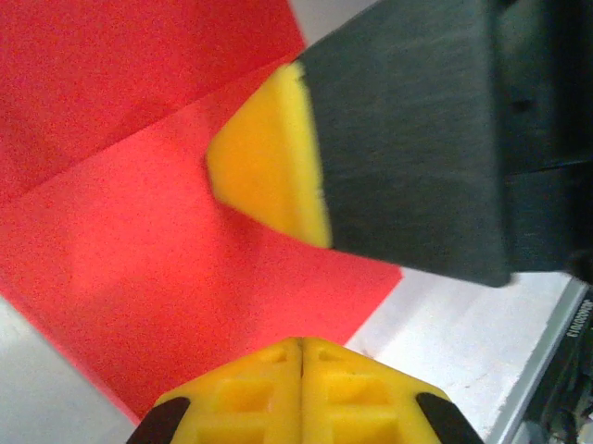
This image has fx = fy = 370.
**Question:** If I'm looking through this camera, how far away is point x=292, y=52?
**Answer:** Maybe 0.108 meters.

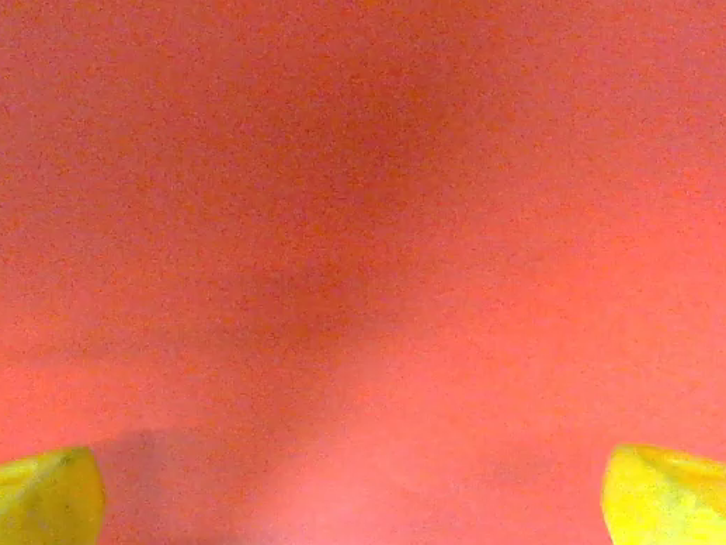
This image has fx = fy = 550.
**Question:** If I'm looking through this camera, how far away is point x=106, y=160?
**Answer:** Maybe 0.104 meters.

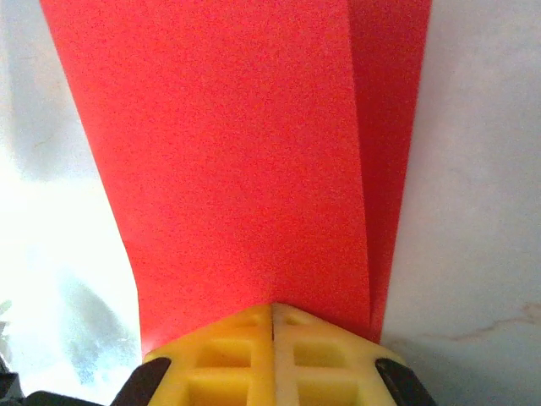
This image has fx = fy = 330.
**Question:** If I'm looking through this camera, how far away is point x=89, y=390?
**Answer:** Maybe 0.202 meters.

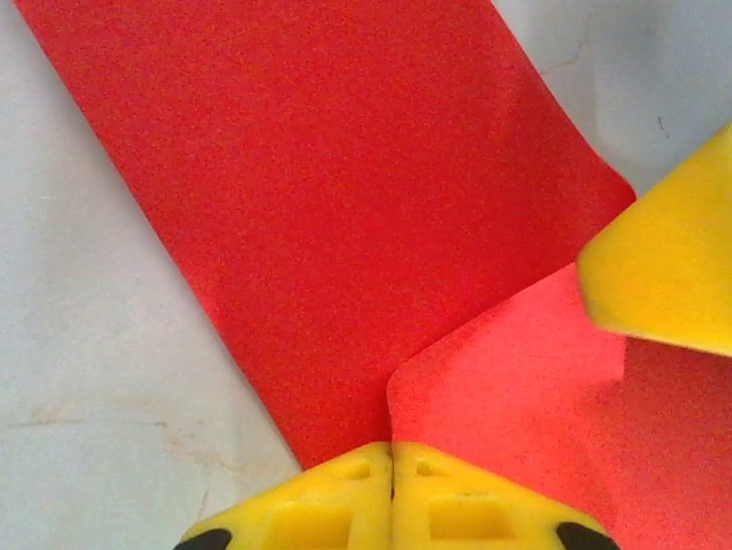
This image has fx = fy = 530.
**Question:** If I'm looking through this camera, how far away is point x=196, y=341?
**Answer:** Maybe 0.093 meters.

